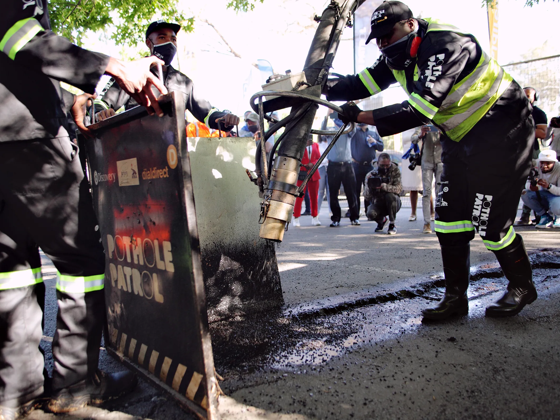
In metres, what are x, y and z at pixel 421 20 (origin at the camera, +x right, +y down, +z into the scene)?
(0.90, -1.20, 2.78)

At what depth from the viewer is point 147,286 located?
6.65 feet

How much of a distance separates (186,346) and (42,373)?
749mm

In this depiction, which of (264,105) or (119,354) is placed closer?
(119,354)

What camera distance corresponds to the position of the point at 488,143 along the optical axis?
9.06ft

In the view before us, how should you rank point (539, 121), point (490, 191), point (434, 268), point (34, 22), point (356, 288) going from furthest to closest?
point (539, 121) → point (434, 268) → point (356, 288) → point (490, 191) → point (34, 22)

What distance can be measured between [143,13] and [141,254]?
279 inches

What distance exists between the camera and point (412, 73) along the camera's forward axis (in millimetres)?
2884

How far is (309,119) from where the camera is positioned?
112 inches

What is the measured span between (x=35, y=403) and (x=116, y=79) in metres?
1.45

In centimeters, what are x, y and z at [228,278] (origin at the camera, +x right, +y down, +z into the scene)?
(-36, 48, 308)

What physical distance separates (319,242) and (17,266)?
16.7 feet

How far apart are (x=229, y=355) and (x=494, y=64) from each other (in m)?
2.38

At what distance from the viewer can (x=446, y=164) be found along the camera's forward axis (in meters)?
2.96

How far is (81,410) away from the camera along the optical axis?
1.93 metres

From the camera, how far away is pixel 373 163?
919cm

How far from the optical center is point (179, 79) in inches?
142

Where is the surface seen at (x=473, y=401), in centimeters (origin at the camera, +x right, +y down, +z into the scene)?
(81, 80, 183)

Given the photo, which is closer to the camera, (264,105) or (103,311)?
(103,311)

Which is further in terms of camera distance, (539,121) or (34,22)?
(539,121)

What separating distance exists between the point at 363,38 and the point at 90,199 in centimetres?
1308

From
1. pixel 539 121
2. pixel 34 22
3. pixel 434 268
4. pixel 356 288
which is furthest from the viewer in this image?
pixel 539 121

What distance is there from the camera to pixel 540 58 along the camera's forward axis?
11.6 m
